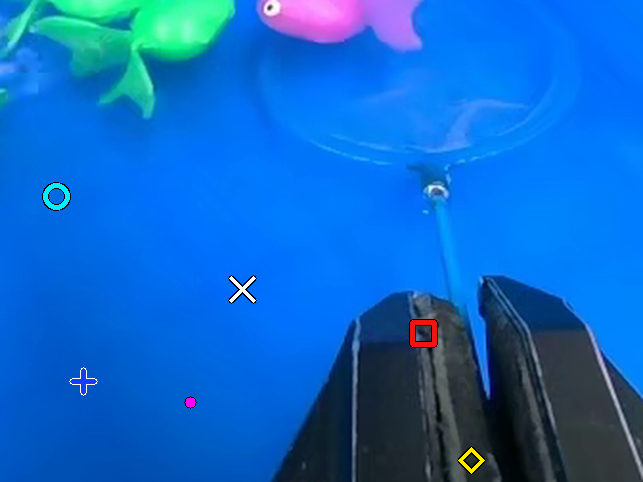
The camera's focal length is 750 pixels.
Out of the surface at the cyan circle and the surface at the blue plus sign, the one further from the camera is the surface at the cyan circle.
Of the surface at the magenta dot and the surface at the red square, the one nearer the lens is the surface at the red square.
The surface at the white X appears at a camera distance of 150 mm.
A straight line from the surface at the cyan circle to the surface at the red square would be 110 mm long.
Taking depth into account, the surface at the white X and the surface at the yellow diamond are 90 mm apart.
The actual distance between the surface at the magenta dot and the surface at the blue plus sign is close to 20 mm.
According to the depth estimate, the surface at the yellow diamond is 65 mm from the camera.
